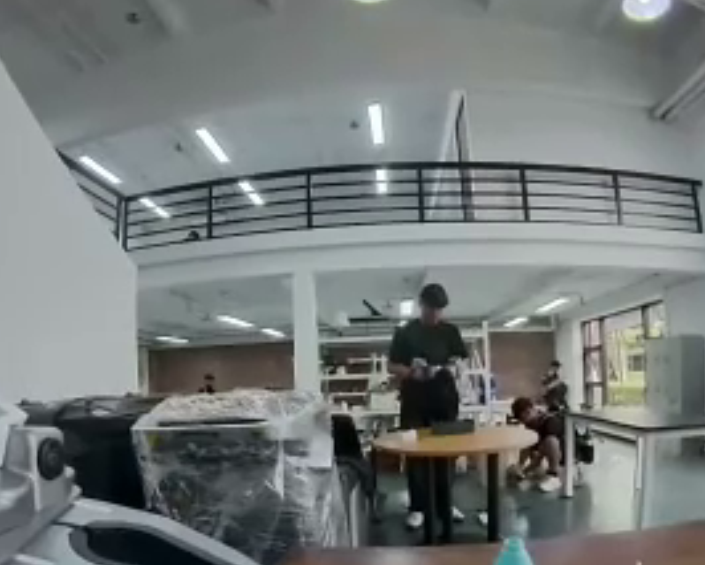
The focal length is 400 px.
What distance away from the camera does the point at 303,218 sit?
4.651 meters

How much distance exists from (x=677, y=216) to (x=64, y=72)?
8457 millimetres

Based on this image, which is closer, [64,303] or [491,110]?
[64,303]

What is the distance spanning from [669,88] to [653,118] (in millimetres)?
472

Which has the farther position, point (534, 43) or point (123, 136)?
point (123, 136)

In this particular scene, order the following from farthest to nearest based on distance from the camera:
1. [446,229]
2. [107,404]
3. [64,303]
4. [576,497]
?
[446,229] → [576,497] → [64,303] → [107,404]

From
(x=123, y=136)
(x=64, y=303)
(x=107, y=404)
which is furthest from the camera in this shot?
(x=123, y=136)

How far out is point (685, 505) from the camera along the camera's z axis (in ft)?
6.982

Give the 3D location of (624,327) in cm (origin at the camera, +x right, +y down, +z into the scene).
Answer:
(440.5, 55.4, 570.0)

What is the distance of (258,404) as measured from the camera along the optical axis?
1044mm

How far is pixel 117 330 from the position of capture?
8.075 ft

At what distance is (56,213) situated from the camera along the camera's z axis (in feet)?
6.451

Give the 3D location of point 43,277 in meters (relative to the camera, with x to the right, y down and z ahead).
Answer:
(-1.543, -0.097, 1.799)

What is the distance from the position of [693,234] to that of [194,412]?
5.444 m

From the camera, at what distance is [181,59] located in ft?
16.562

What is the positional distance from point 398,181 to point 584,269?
232.6 cm

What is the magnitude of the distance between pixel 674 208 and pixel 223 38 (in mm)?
6076

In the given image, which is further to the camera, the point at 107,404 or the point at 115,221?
the point at 115,221

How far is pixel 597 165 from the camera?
458.4 cm

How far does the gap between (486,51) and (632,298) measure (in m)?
4.183

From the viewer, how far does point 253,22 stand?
195.40 inches

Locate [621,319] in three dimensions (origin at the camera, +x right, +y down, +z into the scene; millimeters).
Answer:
(4379, 429, 5759)

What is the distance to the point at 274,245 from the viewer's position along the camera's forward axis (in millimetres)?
4287
